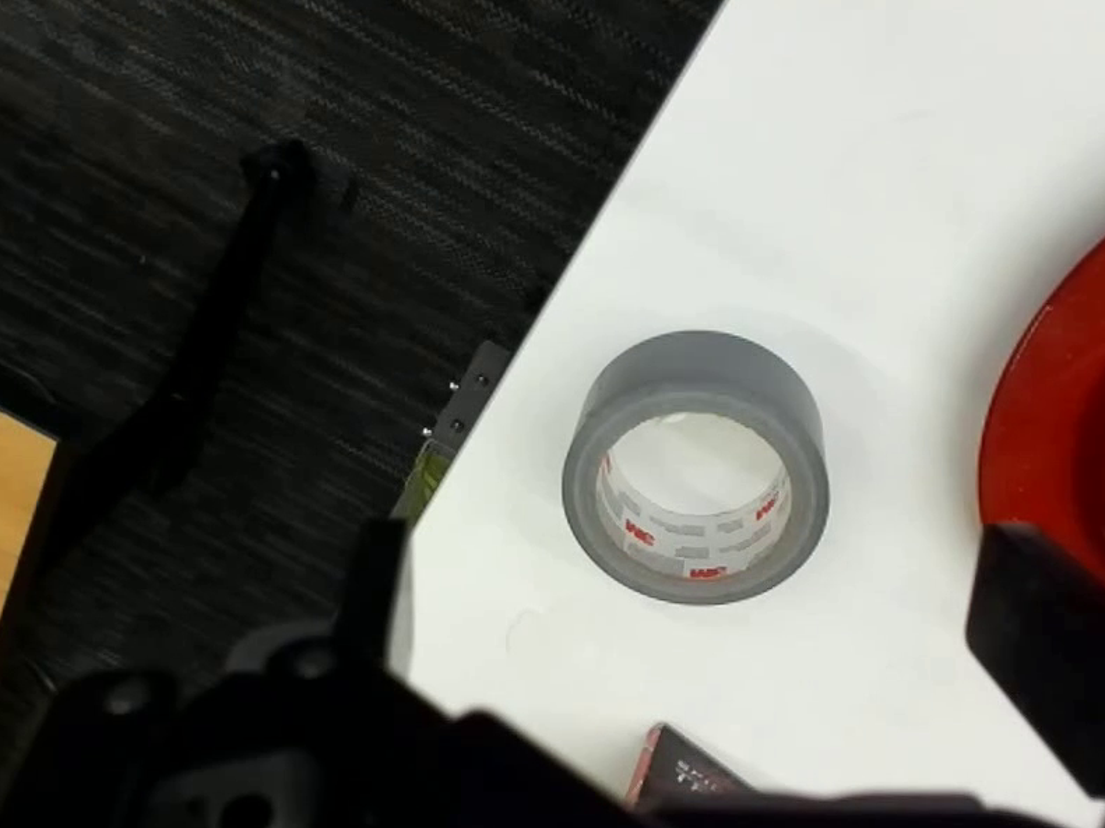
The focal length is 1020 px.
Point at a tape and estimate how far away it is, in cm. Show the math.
Pixel: (694, 475)
Opposite edges: (695, 331), (695, 603)
Size in the image = 603 - 331 = 272 px
True size ~ 11.1 cm
Distance = focal length * true size / size in the image = 1020 * 11.1 / 272 = 41.6 cm
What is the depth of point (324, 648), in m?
0.12
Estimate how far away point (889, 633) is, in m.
0.47
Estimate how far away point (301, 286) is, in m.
1.29
